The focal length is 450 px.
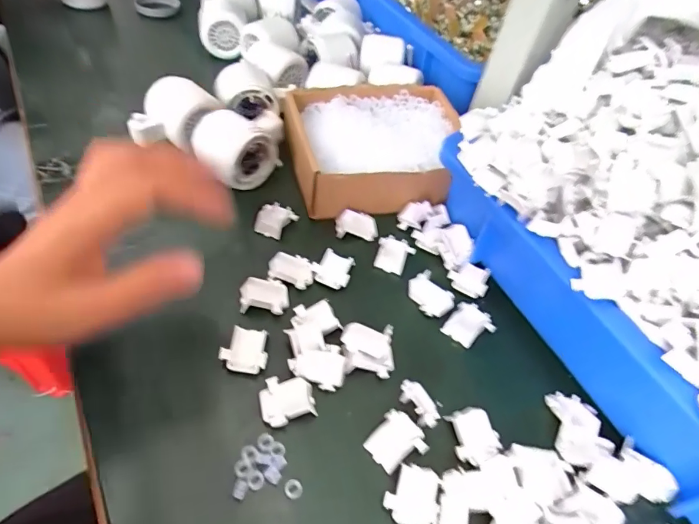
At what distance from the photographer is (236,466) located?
10.16 inches

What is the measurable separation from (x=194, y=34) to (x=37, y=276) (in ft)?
1.518

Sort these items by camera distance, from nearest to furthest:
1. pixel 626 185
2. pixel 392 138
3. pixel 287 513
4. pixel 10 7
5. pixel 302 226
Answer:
pixel 287 513 < pixel 626 185 < pixel 302 226 < pixel 392 138 < pixel 10 7

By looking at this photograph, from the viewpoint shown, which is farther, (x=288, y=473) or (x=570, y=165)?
(x=570, y=165)

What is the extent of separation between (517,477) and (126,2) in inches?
27.45

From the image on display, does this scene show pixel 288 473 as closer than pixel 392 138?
Yes

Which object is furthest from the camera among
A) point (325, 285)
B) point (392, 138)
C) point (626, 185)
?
point (392, 138)

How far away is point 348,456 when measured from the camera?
275mm

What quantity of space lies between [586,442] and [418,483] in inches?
4.75

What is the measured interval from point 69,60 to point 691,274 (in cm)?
75.2

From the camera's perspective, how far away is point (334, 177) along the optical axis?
0.374 m

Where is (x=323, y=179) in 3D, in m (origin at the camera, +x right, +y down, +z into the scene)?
(-0.022, -0.068, 0.372)

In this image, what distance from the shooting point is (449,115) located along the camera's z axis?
0.461m

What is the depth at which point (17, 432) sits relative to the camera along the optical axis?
937 mm

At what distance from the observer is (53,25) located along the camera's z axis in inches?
22.82

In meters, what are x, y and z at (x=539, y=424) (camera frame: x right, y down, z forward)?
(0.128, 0.110, 0.304)

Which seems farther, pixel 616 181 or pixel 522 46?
pixel 522 46

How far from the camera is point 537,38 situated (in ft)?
1.271

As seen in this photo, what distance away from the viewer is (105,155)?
0.242 metres

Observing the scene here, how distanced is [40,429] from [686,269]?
1150 millimetres

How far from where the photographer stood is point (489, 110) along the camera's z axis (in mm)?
355

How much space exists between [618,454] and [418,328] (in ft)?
0.492

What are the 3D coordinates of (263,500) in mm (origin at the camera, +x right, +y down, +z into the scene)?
(-48, 134, 252)
